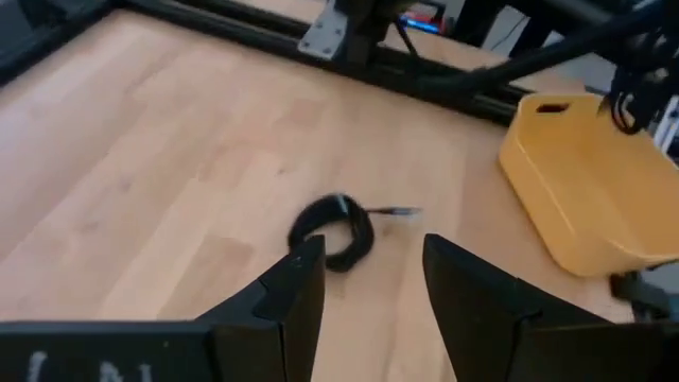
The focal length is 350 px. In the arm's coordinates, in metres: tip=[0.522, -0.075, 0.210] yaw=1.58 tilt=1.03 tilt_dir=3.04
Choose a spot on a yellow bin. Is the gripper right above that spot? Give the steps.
Yellow bin: at (592, 176)
Going straight down, the gripper lands at: (311, 380)
Gap right in the picture ≈ 0.335 m
Gap up in the picture ≈ 0.228 m
Picture right, in the arm's axes = (cos(yaw), sin(yaw)) = (cos(1.58), sin(1.58)) = (-0.009, 1.000)
Picture up, in the arm's axes = (-sin(yaw), cos(yaw)) = (-1.000, -0.009)
Move = gap right * picture right + gap up * picture up = 0.335 * (-0.009, 1.000) + 0.228 * (-1.000, -0.009) = (-0.231, 0.333) m
Target = tip + move = (0.522, -0.075) + (-0.231, 0.333) = (0.291, 0.258) m
Distance to move = sqrt((-0.231)^2 + 0.333^2) = 0.405 m
Lined up (within 0.02 m)? 0.405 >= 0.02, so no
